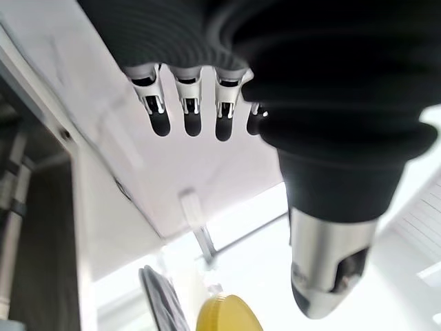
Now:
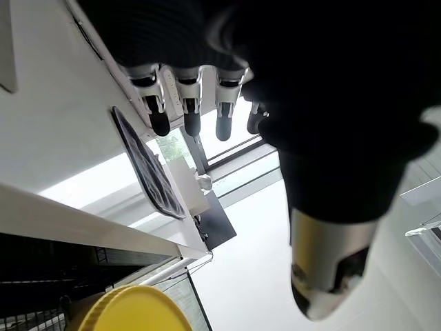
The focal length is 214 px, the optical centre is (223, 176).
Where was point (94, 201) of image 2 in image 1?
out of view
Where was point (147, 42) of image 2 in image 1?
on the gripper
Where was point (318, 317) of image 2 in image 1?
on the gripper
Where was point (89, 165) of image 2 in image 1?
out of view
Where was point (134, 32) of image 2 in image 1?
on the gripper
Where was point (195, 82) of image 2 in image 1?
on the gripper
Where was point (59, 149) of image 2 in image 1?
out of view
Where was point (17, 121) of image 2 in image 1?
out of view
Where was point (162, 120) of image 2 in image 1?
on the gripper
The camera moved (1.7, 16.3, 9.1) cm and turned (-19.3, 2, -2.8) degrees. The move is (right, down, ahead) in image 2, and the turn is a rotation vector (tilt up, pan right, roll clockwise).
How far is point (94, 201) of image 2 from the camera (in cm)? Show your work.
Match in image 1: out of view, so can't triangulate
Depth ≈ 17.6 cm
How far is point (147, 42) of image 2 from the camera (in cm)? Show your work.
Match in image 1: it moves with the camera, so can't triangulate
Depth ≈ 7.4 cm
